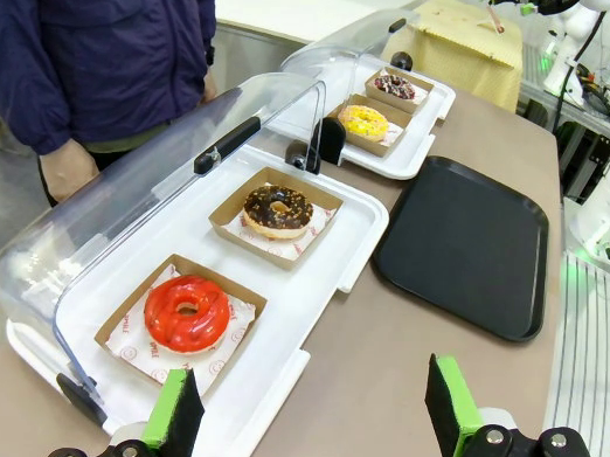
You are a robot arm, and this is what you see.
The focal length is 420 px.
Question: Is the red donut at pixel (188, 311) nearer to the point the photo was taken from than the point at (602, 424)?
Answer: yes

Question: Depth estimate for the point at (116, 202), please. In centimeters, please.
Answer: 33.9 cm

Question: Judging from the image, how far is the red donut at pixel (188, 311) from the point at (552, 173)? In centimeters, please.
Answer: 80.1 cm

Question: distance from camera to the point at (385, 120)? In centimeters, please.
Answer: 77.9 cm

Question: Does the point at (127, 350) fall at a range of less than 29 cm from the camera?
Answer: no

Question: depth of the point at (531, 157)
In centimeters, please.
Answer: 85.4 cm

